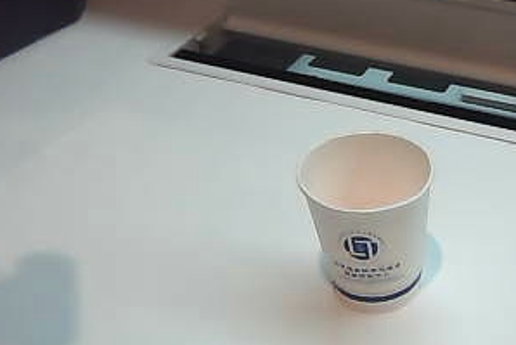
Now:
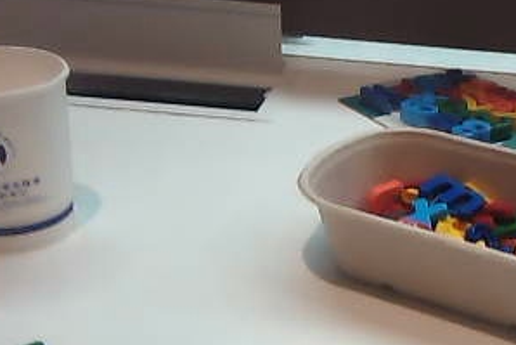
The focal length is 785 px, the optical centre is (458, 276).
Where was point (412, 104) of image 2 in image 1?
out of view
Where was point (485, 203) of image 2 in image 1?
out of view
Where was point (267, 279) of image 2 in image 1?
out of view
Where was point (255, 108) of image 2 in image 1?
out of view
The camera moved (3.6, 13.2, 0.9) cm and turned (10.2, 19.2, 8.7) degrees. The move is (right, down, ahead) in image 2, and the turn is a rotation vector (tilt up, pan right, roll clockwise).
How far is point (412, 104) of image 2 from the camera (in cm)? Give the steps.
Same point in image 1: out of view, so can't triangulate
Estimated depth ≈ 59.2 cm
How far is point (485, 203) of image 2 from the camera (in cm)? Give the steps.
Same point in image 1: out of view, so can't triangulate
Estimated depth ≈ 43.5 cm
